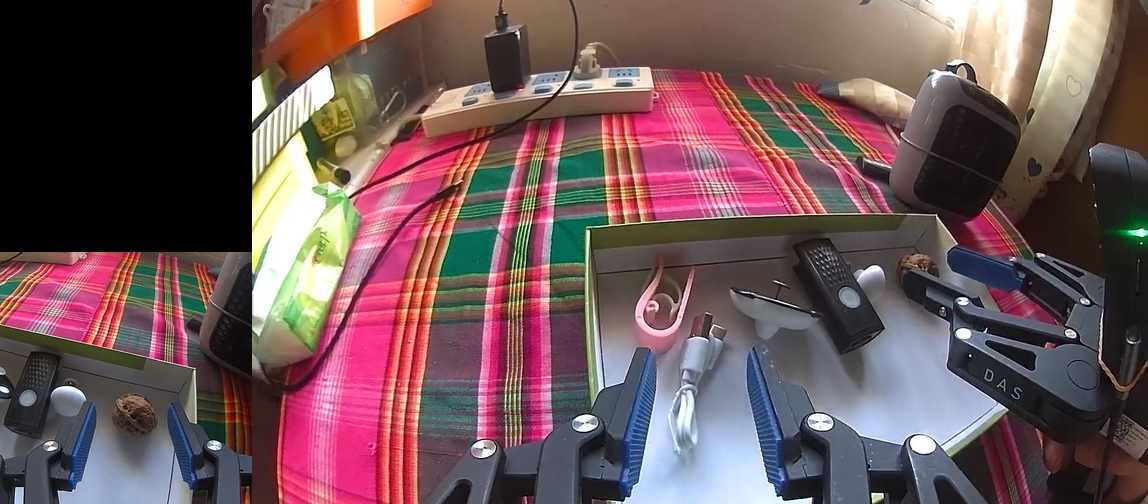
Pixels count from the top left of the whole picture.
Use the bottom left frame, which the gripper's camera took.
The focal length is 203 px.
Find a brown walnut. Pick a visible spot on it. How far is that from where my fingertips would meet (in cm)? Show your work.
Where the fingertips would meet: at (131, 411), depth ≈ 12.9 cm
Brown walnut: at (134, 414), depth ≈ 12.4 cm
Forward = object depth - fingertip depth = 12.4 - 12.9 = -0.5 cm
Right of the fingertips ≈ 0.1 cm
Down from the fingertips ≈ 0.0 cm
Straight-line distance = √(forward² + right² + down²) = √((-0.5)² + 0.1² + 0.0²) = 0.5 cm
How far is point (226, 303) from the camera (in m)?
0.149
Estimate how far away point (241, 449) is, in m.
0.138
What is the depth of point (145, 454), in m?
0.130
